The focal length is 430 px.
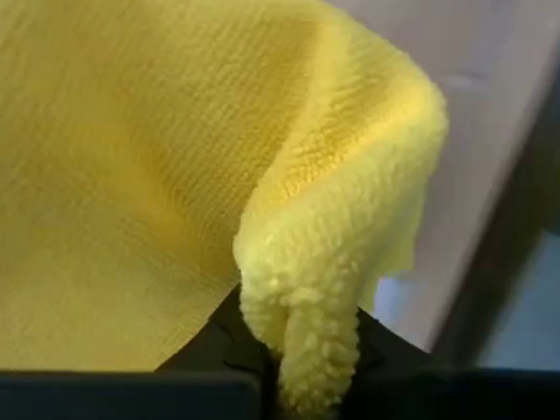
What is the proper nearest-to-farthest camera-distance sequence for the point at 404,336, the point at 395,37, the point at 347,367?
the point at 347,367 < the point at 395,37 < the point at 404,336

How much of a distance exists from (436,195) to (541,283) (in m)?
0.050

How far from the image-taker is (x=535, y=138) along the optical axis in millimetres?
136

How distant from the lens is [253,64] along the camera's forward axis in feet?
0.319

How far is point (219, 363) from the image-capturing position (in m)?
0.060

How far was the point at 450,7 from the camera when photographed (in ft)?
0.404

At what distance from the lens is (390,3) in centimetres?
12.1

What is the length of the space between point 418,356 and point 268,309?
0.080 feet

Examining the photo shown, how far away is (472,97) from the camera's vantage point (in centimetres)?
13.1

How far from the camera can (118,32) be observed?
92 mm

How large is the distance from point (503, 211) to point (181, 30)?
0.369ft

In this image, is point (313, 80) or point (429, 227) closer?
point (313, 80)

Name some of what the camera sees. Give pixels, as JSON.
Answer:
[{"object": "cloth", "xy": [32, 173]}]

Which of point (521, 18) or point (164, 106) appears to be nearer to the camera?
point (164, 106)

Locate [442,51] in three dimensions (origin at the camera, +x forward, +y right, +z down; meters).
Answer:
(0.126, 0.046, -0.045)

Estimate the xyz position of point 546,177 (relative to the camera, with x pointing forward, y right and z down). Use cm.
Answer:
(14.0, 8.3, -1.0)

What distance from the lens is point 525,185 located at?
14.0cm

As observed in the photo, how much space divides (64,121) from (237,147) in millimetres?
41
